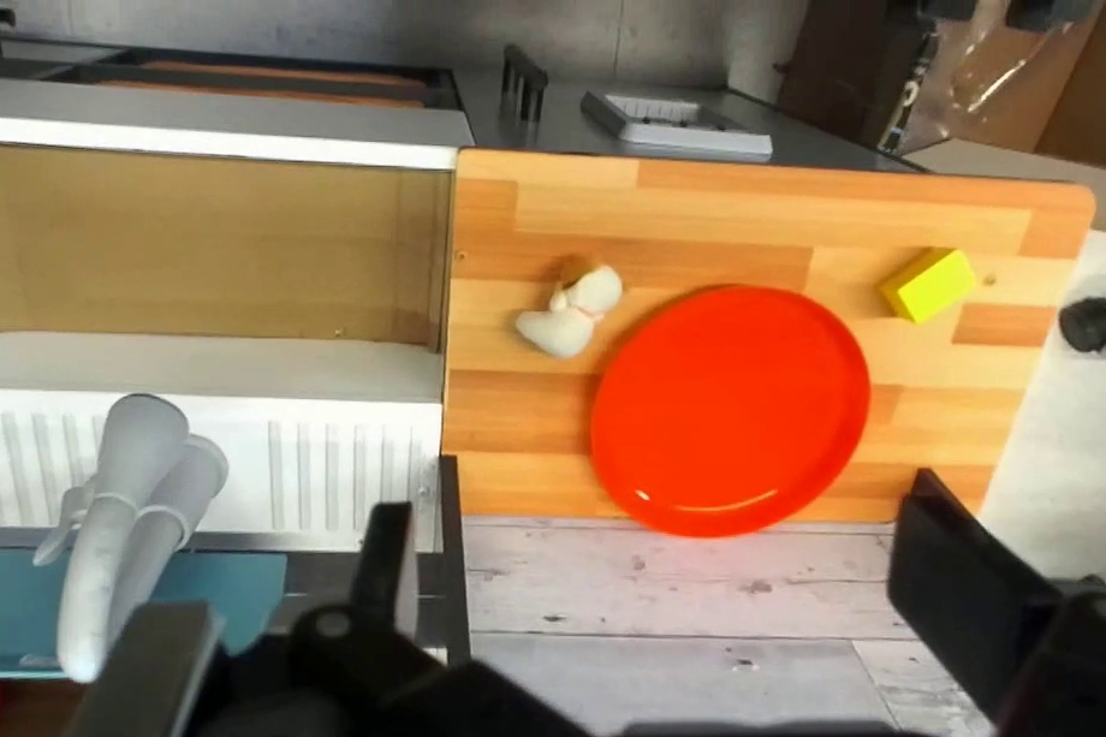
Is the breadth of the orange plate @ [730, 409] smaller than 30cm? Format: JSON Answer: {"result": true}
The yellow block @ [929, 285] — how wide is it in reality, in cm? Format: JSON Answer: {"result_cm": 3.8}
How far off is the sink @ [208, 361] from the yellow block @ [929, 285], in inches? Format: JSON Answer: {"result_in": 18.9}
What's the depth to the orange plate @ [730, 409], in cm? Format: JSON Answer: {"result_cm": 59.1}
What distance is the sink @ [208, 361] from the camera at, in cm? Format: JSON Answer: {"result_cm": 62.1}
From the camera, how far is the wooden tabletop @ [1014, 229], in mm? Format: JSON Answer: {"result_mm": 555}
